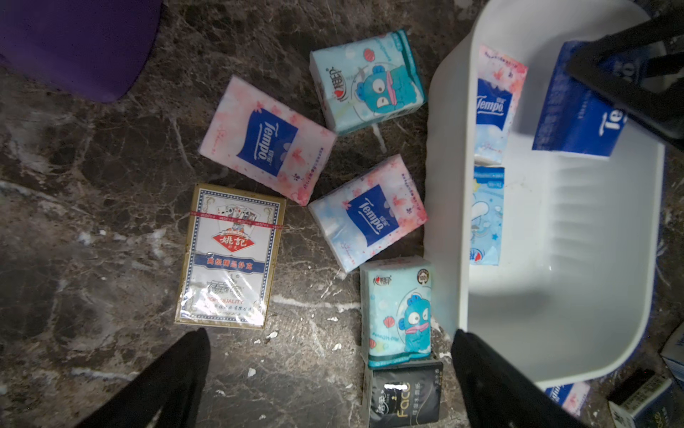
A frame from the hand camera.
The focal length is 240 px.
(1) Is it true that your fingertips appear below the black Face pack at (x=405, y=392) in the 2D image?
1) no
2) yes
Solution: 1)
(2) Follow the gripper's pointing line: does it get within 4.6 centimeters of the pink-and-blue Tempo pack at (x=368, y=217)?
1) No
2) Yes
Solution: 2)
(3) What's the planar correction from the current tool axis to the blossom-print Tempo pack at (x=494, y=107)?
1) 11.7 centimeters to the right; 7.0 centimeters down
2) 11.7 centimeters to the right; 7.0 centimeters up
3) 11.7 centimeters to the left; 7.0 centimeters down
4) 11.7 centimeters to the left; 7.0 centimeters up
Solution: 2)
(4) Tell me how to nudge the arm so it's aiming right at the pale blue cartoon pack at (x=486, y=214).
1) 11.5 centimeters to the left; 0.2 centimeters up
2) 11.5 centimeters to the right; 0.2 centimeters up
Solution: 2)
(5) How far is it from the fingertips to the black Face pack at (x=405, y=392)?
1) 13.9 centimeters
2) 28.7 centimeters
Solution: 1)
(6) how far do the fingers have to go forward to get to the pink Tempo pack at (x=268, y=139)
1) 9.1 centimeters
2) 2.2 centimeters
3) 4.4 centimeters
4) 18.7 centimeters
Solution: 1)
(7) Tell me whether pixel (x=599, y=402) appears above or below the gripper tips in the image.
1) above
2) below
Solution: 2)
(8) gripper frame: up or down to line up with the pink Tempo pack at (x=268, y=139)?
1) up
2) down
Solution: 1)
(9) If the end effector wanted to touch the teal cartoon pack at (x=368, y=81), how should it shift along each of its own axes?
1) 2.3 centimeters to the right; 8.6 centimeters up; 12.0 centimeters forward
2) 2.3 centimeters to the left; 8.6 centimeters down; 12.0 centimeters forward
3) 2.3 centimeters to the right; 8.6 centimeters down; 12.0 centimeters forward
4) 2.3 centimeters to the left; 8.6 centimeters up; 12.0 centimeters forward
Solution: 1)
